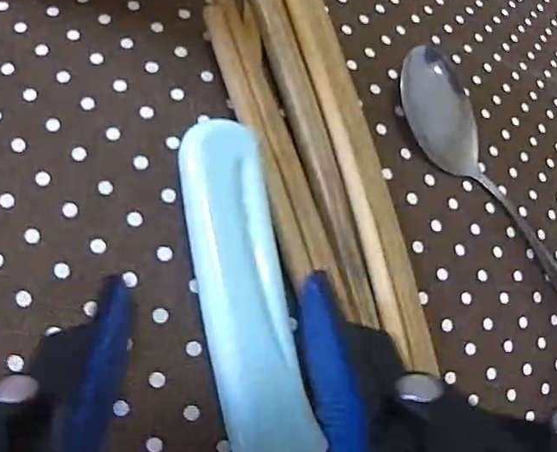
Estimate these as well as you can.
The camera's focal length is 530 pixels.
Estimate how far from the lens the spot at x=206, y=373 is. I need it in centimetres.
14.1 centimetres
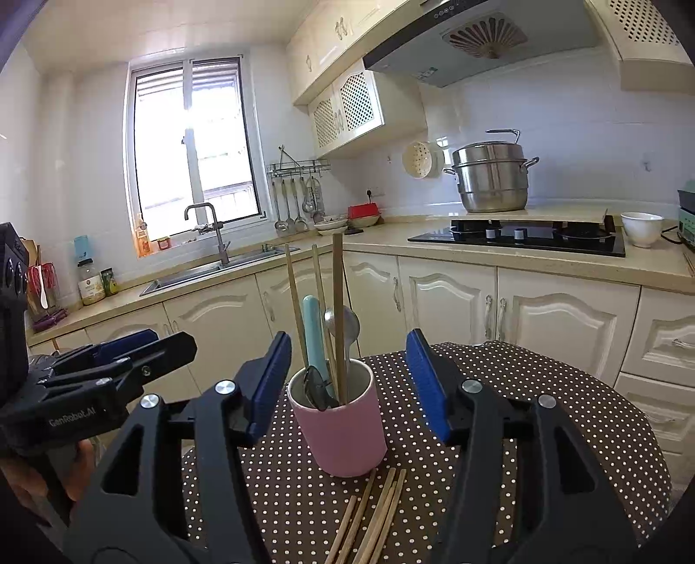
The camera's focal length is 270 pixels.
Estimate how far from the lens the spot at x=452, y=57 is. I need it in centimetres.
75.5 centimetres
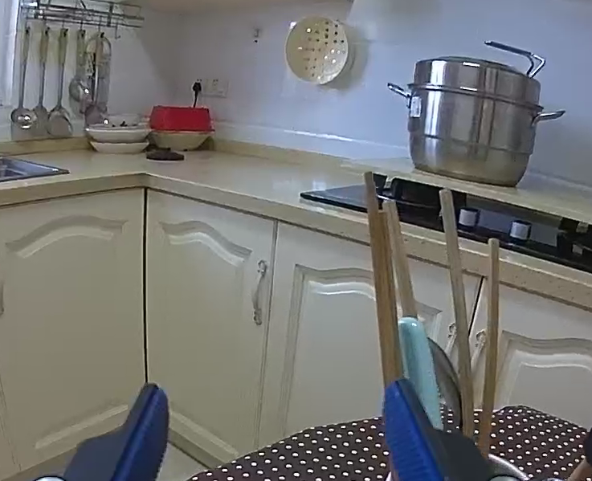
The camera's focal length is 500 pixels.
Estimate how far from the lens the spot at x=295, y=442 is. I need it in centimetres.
39.4 centimetres
